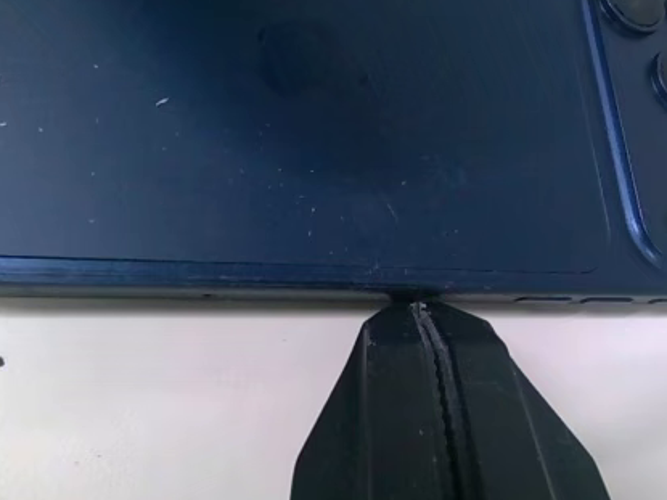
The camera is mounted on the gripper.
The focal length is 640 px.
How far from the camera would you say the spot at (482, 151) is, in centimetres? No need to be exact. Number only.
10
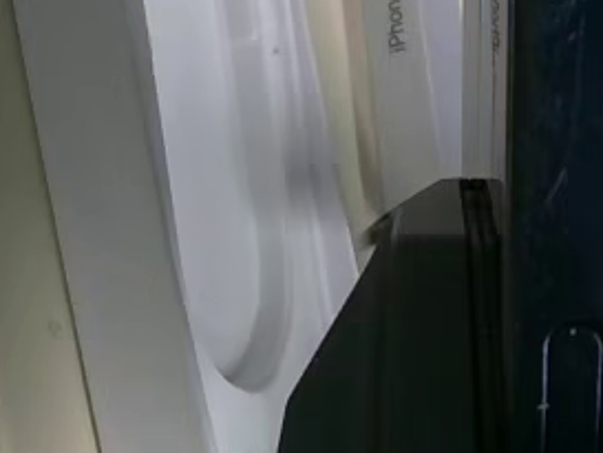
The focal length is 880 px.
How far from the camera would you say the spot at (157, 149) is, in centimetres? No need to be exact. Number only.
17
